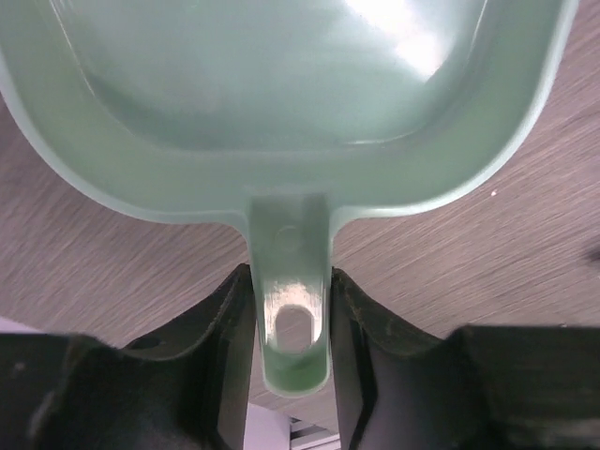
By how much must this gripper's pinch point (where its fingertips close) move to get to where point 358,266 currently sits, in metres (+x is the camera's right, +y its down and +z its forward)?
(0.035, 0.003, 0.051)

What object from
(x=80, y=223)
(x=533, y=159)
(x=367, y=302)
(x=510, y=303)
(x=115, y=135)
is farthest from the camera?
(x=510, y=303)

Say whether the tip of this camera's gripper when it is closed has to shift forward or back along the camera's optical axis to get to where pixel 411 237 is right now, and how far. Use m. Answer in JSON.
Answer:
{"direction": "forward", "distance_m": 0.035}

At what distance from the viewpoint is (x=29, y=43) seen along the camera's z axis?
0.103m

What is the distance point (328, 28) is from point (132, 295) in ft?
0.596

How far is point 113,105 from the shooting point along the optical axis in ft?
0.414

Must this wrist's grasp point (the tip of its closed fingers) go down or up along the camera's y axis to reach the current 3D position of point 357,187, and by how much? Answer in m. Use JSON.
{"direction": "up", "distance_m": 0.032}

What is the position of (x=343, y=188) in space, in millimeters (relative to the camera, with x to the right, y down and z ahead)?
(15, -13, 126)

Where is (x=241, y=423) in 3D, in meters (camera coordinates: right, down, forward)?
(-0.018, 0.060, 0.112)

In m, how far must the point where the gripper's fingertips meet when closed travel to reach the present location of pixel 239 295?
0.044

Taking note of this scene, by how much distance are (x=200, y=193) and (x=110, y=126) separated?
1.60 inches

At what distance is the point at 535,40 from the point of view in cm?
10.7

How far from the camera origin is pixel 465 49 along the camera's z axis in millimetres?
117

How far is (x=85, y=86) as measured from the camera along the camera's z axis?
0.121m

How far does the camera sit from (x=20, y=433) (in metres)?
0.029

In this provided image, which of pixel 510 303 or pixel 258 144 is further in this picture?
pixel 510 303

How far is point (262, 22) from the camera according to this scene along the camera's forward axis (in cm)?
11.2

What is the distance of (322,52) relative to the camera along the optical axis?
118mm

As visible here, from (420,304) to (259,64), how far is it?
17.2 centimetres

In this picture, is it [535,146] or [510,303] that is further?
[510,303]

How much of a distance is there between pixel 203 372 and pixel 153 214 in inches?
2.53

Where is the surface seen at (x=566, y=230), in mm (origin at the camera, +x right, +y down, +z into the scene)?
(133, 2, 182)

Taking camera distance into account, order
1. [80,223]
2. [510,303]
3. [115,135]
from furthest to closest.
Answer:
[510,303], [80,223], [115,135]

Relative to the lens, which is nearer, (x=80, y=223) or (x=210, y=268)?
(x=80, y=223)

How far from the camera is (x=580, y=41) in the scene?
12.0 cm

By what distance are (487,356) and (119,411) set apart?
0.040 m

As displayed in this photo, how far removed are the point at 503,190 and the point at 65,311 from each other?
0.843 ft
